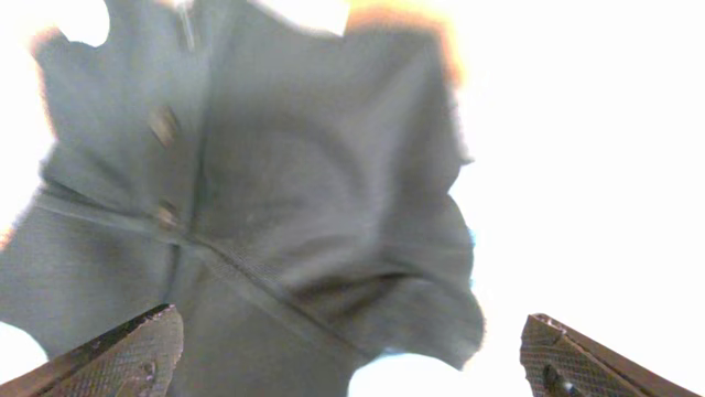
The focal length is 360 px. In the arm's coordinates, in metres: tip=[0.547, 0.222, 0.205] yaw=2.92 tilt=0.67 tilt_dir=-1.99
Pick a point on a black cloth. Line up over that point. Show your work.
Black cloth: at (246, 203)
Where the gripper would land: (325, 300)
Offset right in the image ≈ -0.040 m
Offset up in the image ≈ 0.045 m
Image right, in the arm's axes = (cos(yaw), sin(yaw)) = (cos(2.92), sin(2.92)) = (-0.976, 0.220)
Image up, in the arm's axes = (-sin(yaw), cos(yaw)) = (-0.220, -0.976)
Move = offset right × image right + offset up × image up = -0.040 × (-0.976, 0.220) + 0.045 × (-0.220, -0.976) = (0.029, -0.053) m
New position = tip + move = (0.547, 0.222) + (0.029, -0.053) = (0.576, 0.169) m
Length of the move = √(0.029² + (-0.053)²) = 0.060 m
Already lined up (within 0.02 m)? 0.060 ≥ 0.02, so no
